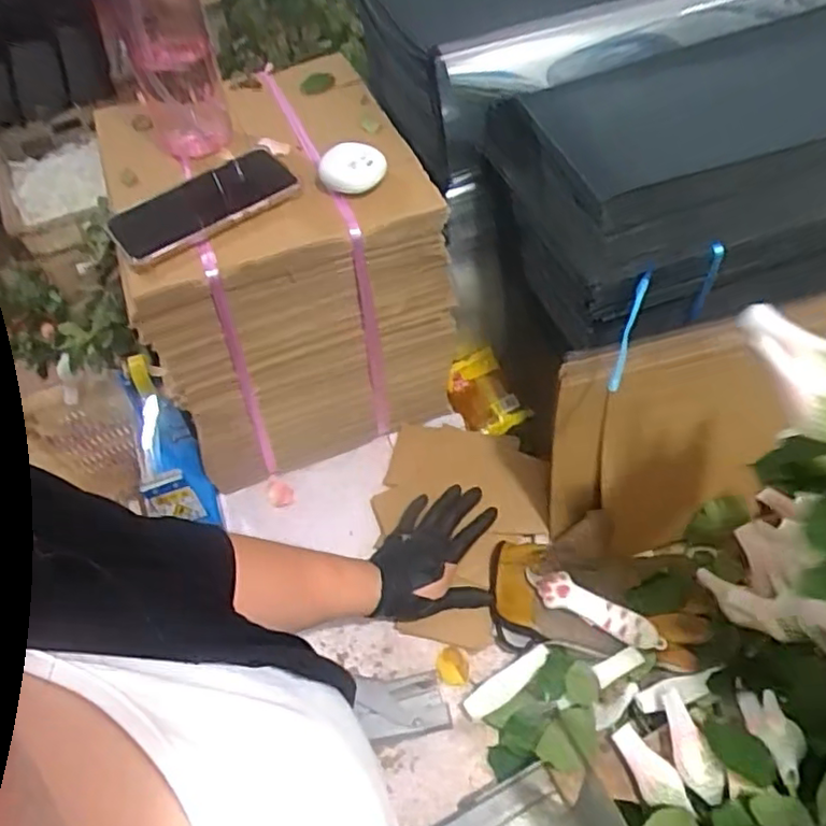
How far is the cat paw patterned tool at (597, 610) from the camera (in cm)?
63.6
